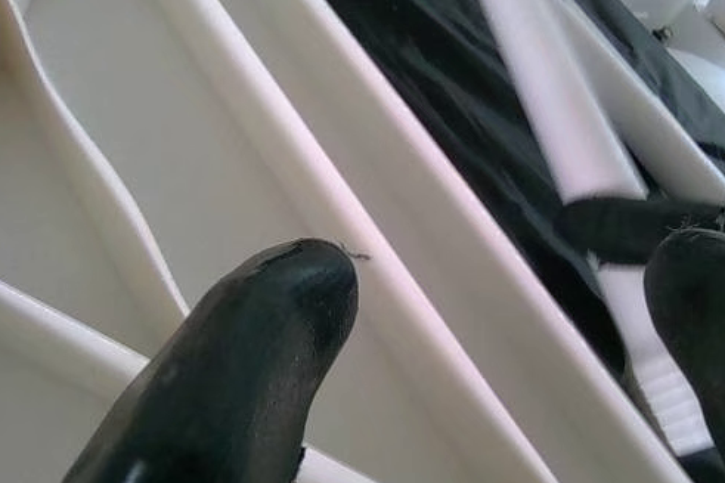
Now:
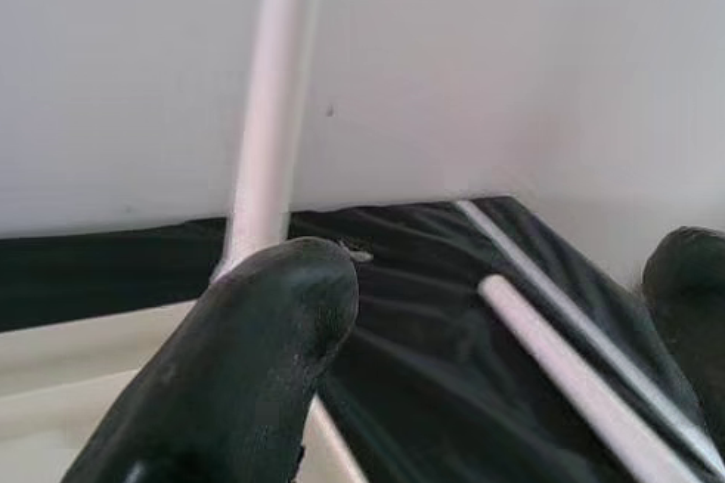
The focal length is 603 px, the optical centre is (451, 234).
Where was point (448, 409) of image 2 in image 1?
[418, 10]
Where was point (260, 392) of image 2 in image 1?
on the gripper
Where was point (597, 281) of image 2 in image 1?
out of view
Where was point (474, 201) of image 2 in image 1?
out of view
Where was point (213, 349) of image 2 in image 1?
on the gripper
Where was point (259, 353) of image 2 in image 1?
on the gripper
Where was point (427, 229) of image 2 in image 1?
out of view
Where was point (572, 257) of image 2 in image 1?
out of view
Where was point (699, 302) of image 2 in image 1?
on the gripper
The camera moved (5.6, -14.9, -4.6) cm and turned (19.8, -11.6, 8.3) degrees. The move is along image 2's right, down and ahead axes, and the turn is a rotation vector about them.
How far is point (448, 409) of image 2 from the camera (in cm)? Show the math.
Same point in image 1: (418, 10)
Lens distortion: small
Corrected for the turn = (418, 10) rotated by (-19.8, 11.6, -8.3) degrees = (524, 225)
Shift in y = 225 - 409 = -184 px
Pixels from centre = 225 - 234 = -9 px
Depth = (focal length × move down - pixels from centre × move ahead) / shift = (603 × (-14.9) - (-9) × (-4.6)) / (-184) = (-8984.7 - 41.4) / (-184) = -9026.1 / (-184) = 49.1 cm
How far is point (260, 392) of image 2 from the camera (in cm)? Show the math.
Same point in image 1: it moves with the camera, so can't triangulate
Depth ≈ 6.6 cm
